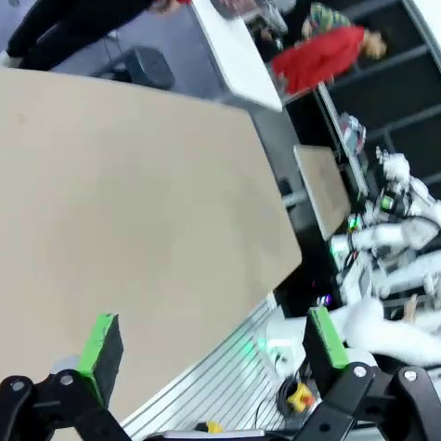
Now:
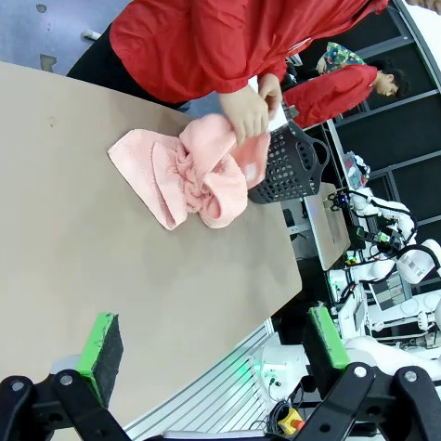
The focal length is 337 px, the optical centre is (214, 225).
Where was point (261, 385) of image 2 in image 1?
[267, 363]
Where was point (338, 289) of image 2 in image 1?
[340, 257]
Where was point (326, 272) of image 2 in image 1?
[327, 241]
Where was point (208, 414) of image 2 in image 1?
[215, 397]
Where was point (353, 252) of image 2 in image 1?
[354, 216]
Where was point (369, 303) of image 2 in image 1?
[373, 268]
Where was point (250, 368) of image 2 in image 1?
[254, 345]
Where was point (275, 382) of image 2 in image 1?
[281, 359]
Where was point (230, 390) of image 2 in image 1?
[236, 370]
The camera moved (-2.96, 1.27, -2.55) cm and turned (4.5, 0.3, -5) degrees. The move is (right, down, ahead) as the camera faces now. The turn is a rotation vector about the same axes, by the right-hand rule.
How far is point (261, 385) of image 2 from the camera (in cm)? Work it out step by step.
In image 1: (267, 363)
Lens distortion: too large to triangulate
Estimated depth ≈ 104.7 cm
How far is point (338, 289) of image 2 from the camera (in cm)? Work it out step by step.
In image 1: (340, 257)
Lens distortion: too large to triangulate
Estimated depth ≈ 208.7 cm
